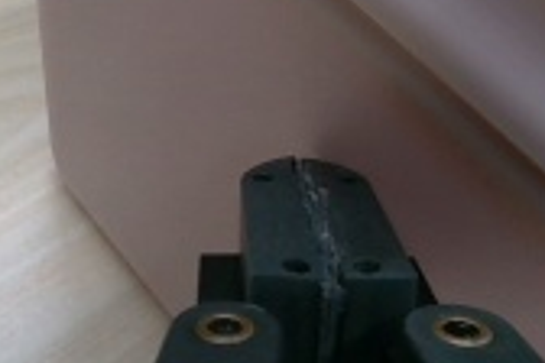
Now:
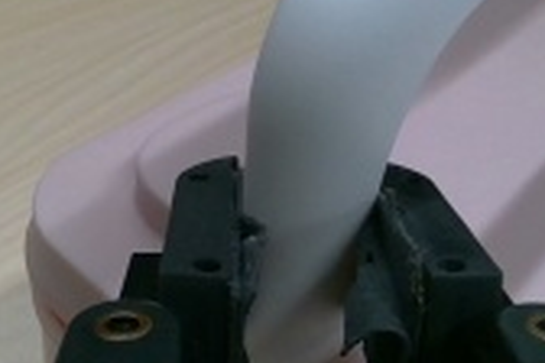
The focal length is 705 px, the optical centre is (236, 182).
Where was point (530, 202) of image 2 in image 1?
out of view
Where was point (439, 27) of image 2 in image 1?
out of view
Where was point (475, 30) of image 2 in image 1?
out of view
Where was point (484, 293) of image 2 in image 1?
on the gripper
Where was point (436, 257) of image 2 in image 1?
on the gripper
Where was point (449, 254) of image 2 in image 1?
on the gripper
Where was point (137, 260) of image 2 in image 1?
on the gripper
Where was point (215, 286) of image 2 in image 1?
on the gripper
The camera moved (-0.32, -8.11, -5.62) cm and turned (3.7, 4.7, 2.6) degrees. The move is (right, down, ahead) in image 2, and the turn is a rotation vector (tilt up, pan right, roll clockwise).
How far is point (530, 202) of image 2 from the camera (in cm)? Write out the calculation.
Match in image 1: out of view, so can't triangulate
Depth ≈ 16.4 cm
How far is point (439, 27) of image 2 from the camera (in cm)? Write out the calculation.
Match in image 1: out of view, so can't triangulate
Depth ≈ 8.7 cm
